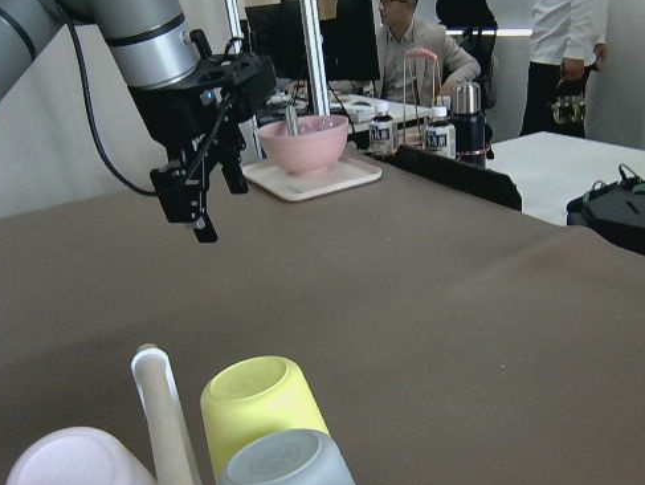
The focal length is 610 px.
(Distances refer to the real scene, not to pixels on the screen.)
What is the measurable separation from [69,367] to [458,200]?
65.5cm

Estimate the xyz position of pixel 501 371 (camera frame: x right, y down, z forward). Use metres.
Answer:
(0.171, 0.123, 0.574)

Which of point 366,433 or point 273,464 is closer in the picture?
point 273,464

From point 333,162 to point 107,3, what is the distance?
2.697 ft

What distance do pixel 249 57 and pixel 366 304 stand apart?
31.4 cm

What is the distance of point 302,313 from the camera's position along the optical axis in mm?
739

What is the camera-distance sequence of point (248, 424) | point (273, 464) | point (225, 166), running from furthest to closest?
point (225, 166), point (248, 424), point (273, 464)

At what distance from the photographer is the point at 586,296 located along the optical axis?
68.4 cm

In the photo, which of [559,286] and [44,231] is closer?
[559,286]

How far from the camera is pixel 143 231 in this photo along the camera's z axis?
3.631ft

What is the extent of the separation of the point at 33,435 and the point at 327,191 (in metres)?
0.709

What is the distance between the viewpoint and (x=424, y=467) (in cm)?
47.1

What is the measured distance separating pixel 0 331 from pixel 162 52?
476 millimetres

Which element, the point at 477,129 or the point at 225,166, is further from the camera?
the point at 477,129

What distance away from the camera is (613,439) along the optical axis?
0.469m

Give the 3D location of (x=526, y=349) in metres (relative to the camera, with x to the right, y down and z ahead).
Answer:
(0.205, 0.107, 0.603)

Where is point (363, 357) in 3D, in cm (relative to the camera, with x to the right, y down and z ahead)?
(4.3, 11.9, 63.0)

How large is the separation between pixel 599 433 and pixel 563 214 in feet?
2.479

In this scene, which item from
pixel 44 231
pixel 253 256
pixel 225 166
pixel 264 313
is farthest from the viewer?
pixel 44 231

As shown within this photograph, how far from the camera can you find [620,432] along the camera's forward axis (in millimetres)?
475

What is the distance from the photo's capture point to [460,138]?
127.5 centimetres

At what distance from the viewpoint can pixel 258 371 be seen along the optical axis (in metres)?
0.340

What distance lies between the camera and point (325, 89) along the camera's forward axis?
150.3cm
